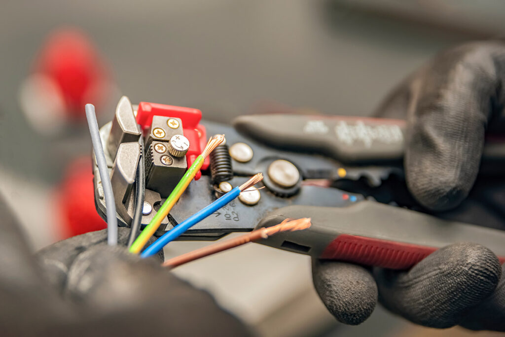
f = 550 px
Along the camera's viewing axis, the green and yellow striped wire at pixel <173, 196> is eighteen centimetres out.
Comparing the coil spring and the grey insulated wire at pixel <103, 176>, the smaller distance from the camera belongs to the grey insulated wire.
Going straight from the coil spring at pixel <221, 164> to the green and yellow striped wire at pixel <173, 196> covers three centimetres.
